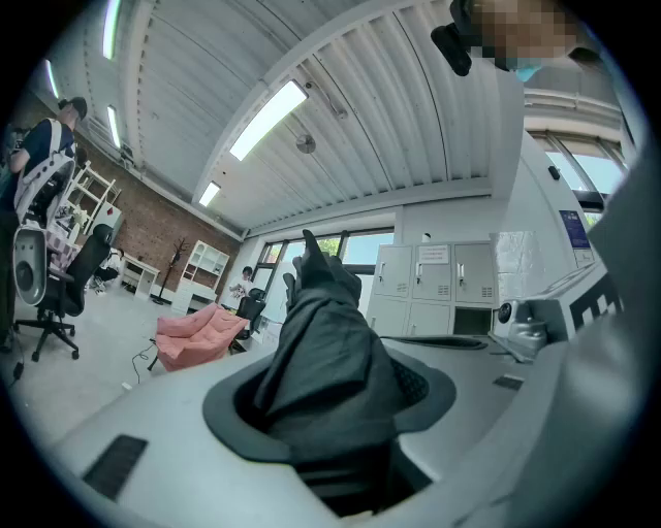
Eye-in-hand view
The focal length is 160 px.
[request] Let me know the depth of the spot at pixel (257,152). Answer in a sentence.
[reply] The camera depth at the spot at pixel (257,152) is 181 cm.
[request] Please compute the straight-line distance between the spot at pixel (215,196) and the spot at pixel (257,152). Answer in a sentence.
[reply] distance from the spot at pixel (215,196) to the spot at pixel (257,152) is roughly 204 cm
[request] Tell me the distance from the viewpoint to the spot at pixel (249,308). Answer in a sentence.
[reply] The distance from the camera to the spot at pixel (249,308) is 224 cm.
[request] Going by depth from the camera, is the spot at pixel (216,275) the nearer one relative to the spot at pixel (215,196)?
[reply] no
